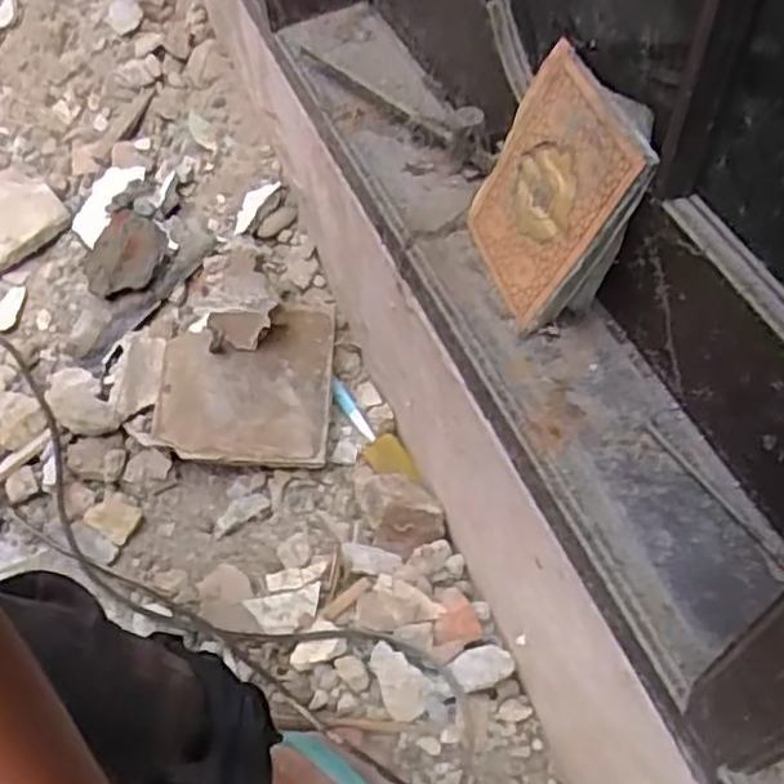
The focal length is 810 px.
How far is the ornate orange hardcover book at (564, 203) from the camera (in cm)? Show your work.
Endpoints: (564, 38), (525, 333)
Actual size ≈ 20.7 cm
Size in pixels = √((564 - 525)² + (333 - 38)²) = 298 px
Depth = focal length · actual size / size in pixels = 810 · 20.7 / 298 = 56.3 cm
